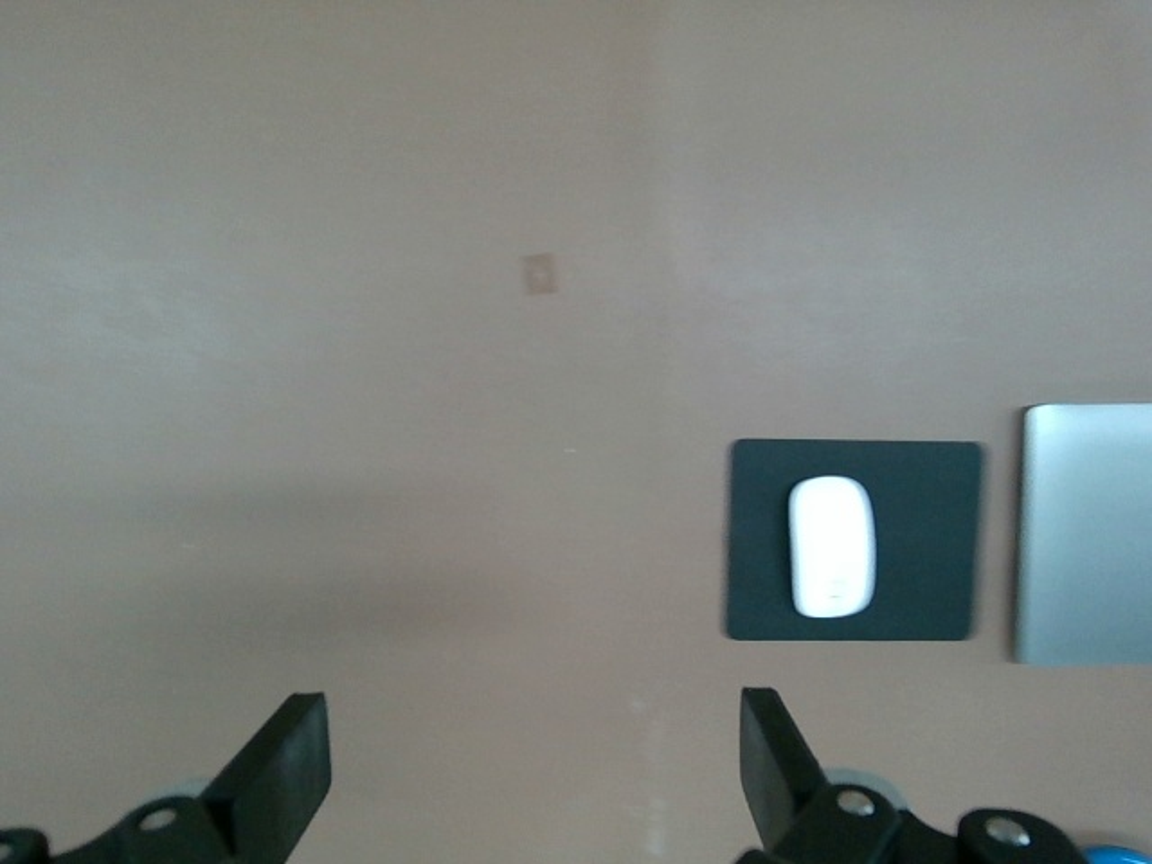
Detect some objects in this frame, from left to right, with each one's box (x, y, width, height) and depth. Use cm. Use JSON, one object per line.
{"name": "black mouse pad", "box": [725, 439, 258, 202], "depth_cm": 54.5}
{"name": "white computer mouse", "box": [788, 475, 87, 142], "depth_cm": 53.6}
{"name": "silver laptop", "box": [1017, 403, 135, 263], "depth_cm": 54.6}

